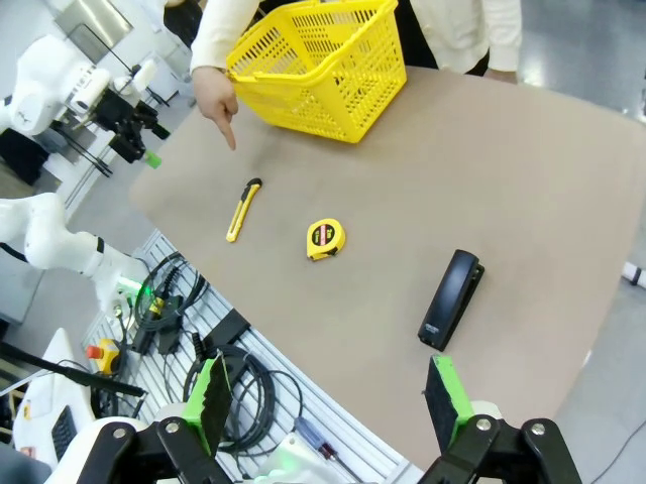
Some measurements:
Q1. Camera-to-long yellow utility knife at column 242, row 210 range? (in cm) Number only.
A1. 68.7

Q2. The round yellow tape measure at column 325, row 238 — depth? (in cm) Number only.
A2. 54.4

Q3. Give me the depth of the yellow lattice basket at column 323, row 66. (in cm) Number only.
A3. 46.9

Q4. Is pixel column 80, row 140 further away from the camera than pixel column 464, row 270? Answer yes or no.
A4. yes

Q5. I'm wondering how far the yellow lattice basket at column 323, row 66 is from pixel column 464, row 270. (in cm) Number only.
A5. 33.2

